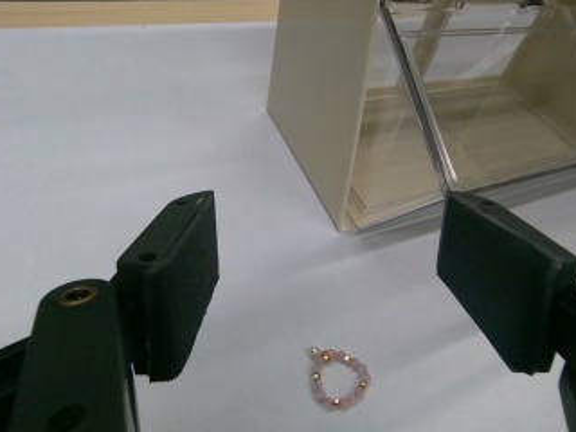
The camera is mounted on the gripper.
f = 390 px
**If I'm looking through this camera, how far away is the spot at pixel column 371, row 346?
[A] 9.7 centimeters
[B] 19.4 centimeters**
[B]

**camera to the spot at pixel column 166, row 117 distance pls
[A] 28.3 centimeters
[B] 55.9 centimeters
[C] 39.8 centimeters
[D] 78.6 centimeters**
[A]

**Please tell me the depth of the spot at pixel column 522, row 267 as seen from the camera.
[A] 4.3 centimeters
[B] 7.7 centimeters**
[B]

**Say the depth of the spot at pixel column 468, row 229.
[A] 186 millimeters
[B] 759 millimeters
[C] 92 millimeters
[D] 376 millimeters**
[C]

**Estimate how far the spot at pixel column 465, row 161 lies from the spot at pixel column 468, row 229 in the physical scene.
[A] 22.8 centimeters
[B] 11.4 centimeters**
[A]

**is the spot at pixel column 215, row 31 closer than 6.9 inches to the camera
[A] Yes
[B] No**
[B]

